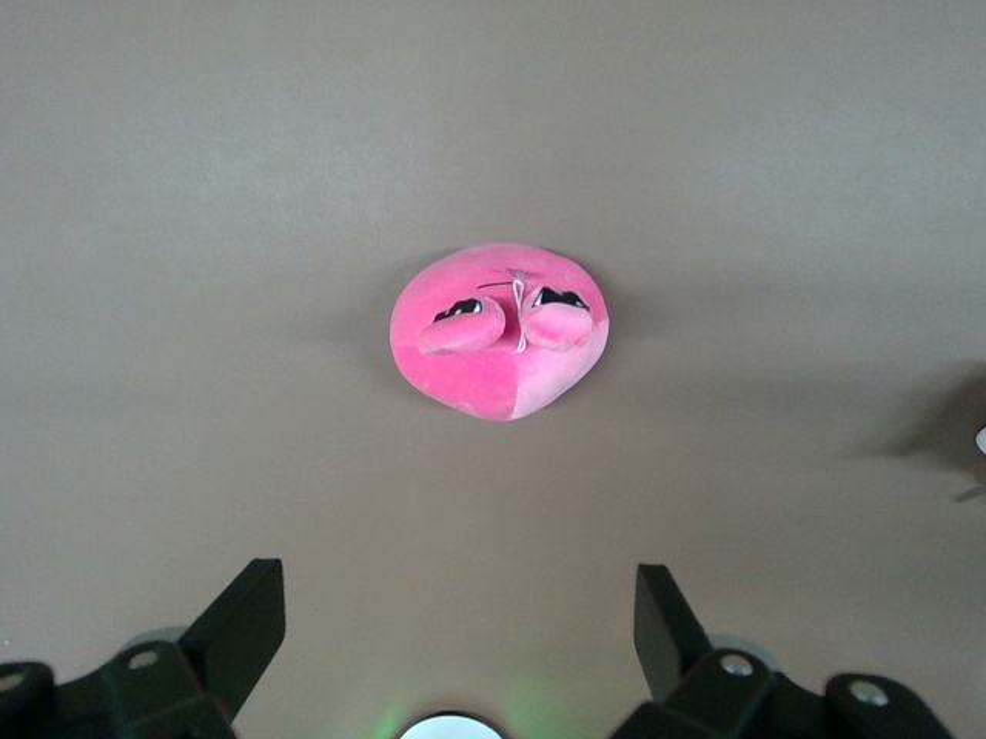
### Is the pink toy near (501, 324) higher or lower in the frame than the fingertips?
Higher

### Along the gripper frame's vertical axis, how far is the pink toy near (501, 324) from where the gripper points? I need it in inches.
Up 3.0 inches

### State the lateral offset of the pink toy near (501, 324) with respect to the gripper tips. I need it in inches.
Right 0.5 inches

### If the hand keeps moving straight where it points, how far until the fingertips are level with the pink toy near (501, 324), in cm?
24.6 centimetres

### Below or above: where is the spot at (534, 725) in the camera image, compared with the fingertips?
Below

